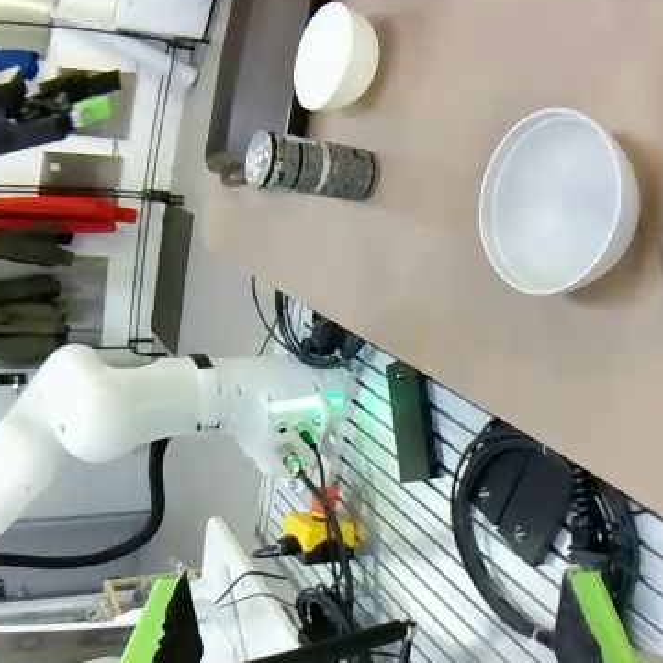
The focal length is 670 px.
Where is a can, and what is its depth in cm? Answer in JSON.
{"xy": [296, 164], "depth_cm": 57.0}
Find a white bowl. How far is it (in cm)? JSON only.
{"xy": [559, 199], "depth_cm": 42.1}
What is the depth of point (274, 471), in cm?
99.2
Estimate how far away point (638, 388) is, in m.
0.38
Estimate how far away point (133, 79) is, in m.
3.43
